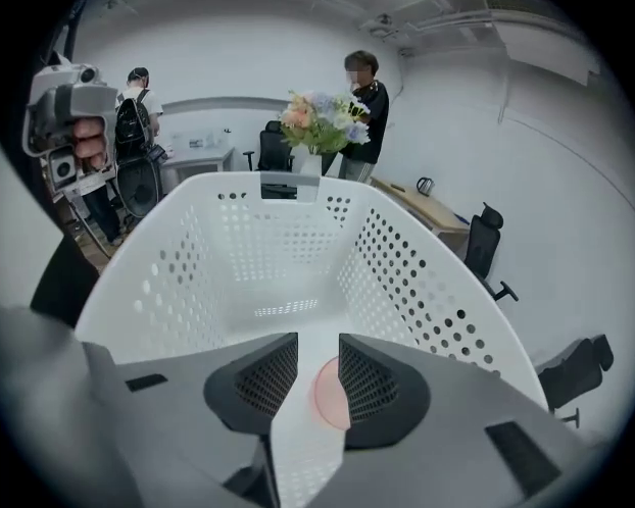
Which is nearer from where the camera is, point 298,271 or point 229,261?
point 229,261

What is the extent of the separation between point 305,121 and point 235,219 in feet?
1.077

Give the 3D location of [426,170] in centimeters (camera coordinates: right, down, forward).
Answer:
(159.3, -122.9, 183.7)

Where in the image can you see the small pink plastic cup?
[329,395]

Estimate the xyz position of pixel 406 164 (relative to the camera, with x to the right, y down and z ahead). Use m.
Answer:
(1.445, -1.454, 2.101)

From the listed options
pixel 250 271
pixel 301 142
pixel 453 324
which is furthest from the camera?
pixel 301 142

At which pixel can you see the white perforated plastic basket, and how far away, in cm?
(300, 246), 25.6 cm

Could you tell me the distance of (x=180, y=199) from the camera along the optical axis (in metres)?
0.127

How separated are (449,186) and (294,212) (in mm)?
2399

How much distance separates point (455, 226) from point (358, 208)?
141.4 centimetres

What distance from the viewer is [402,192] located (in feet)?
4.578

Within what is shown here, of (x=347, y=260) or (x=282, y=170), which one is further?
(x=282, y=170)

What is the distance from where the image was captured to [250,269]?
25.6 cm

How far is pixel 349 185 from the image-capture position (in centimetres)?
21.5

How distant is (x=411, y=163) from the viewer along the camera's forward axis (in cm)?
201.6

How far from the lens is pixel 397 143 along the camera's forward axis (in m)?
2.148

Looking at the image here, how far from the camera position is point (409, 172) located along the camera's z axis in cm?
208.3

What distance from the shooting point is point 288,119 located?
33.8 centimetres

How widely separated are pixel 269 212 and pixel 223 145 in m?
1.968
